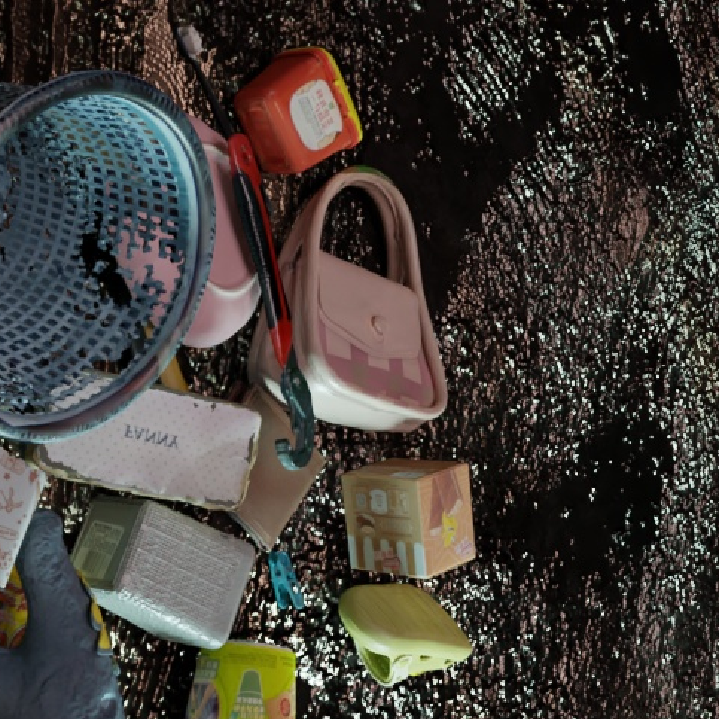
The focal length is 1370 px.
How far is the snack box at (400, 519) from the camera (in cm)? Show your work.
Opposite edges: (345, 519), (473, 519)
Physical size ≈ 12.0 cm
Size in the image = 473 - 345 = 128 px
Distance from the camera = focal length · physical size / size in the image = 1370 · 12.0 / 128 = 128.4 cm
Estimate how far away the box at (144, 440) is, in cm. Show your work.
Opposite edges: (31, 448), (245, 493)
Physical size ≈ 16.6 cm
Size in the image = √((245 - 31)² + (493 - 448)²) = 219 px
Distance from the camera = focal length · physical size / size in the image = 1370 · 16.6 / 219 = 103.8 cm
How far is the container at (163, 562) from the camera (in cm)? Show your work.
Opposite edges: (77, 534), (240, 605)
Physical size ≈ 13.9 cm
Size in the image = √((240 - 77)² + (605 - 534)²) = 178 px
Distance from the camera = focal length · physical size / size in the image = 1370 · 13.9 / 178 = 107.0 cm
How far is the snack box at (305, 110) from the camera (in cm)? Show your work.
Opposite edges: (274, 57), (320, 162)
Physical size ≈ 9.7 cm
Size in the image = √((320 - 274)² + (162 - 57)²) = 115 px
Distance from the camera = focal length · physical size / size in the image = 1370 · 9.7 / 115 = 115.6 cm
